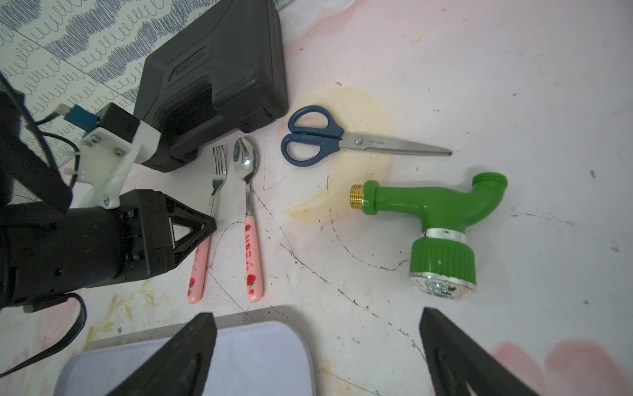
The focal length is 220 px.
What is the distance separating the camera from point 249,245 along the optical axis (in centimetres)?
23.4

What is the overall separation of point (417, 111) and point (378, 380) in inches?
8.26

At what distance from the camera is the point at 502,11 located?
0.205m

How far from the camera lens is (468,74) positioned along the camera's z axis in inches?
7.91

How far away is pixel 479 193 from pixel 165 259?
0.250 m

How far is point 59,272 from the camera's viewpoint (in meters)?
0.155

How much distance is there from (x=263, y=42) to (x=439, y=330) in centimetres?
29.4

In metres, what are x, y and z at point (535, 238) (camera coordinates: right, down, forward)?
(0.145, 0.025, 0.150)

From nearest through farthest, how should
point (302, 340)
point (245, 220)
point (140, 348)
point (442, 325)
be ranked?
point (442, 325), point (302, 340), point (245, 220), point (140, 348)

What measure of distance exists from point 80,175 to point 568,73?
15.59 inches

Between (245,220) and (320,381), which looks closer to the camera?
(320,381)

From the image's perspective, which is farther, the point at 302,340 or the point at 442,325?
the point at 302,340

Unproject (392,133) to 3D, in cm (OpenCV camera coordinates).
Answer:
(7.2, -5.8, 21.5)

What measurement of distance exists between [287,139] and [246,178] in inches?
2.67

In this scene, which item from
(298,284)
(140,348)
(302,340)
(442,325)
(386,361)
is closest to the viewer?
(442,325)

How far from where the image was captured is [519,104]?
17.7cm

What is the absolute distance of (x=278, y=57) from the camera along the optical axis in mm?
284

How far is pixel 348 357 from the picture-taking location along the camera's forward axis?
0.575ft

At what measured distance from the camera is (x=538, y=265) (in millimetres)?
146

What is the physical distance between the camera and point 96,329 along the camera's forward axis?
0.317m

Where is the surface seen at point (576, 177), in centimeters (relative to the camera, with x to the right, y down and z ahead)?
(17.3, -1.3, 15.0)

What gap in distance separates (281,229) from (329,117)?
0.123 metres

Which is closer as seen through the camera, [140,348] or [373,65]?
[373,65]
